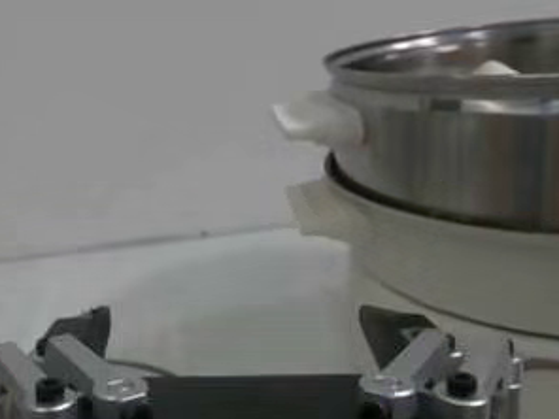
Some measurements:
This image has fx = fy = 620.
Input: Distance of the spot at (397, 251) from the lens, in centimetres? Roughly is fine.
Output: About 36 cm.
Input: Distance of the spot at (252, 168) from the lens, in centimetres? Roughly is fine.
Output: About 71 cm.
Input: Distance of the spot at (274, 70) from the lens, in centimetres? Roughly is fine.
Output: About 68 cm.
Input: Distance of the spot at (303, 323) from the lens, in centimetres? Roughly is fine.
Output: About 53 cm.
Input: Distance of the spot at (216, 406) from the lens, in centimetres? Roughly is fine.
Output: About 16 cm.
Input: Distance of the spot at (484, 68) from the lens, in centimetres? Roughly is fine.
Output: About 46 cm.
